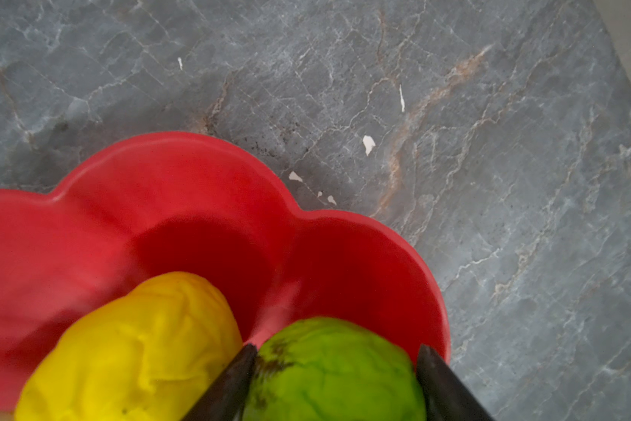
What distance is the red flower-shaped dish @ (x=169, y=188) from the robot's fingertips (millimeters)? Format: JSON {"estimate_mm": 93}
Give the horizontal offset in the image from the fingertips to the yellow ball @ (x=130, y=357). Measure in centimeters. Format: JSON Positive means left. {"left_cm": 6.7}
